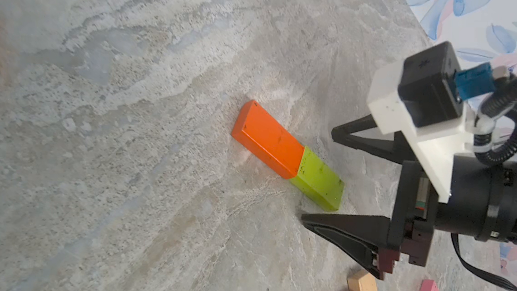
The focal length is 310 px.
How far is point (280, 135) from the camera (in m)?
0.247
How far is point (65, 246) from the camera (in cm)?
15.3
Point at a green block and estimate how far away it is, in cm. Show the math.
Position in the image: (318, 181)
Opposite edges: (306, 195), (329, 168)
Span in the image = sqrt((329 - 306)^2 + (195 - 168)^2) = 35 px
Physical span ≈ 3.3 cm
Depth = focal length * physical span / span in the image = 310 * 3.3 / 35 = 29.2 cm
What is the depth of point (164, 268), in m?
0.185
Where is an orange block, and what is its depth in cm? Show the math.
Position in the image: (257, 130)
Opposite edges: (239, 113), (298, 170)
Span in the image = sqrt((298 - 239)^2 + (170 - 113)^2) = 82 px
Physical span ≈ 6.4 cm
Depth = focal length * physical span / span in the image = 310 * 6.4 / 82 = 24.2 cm
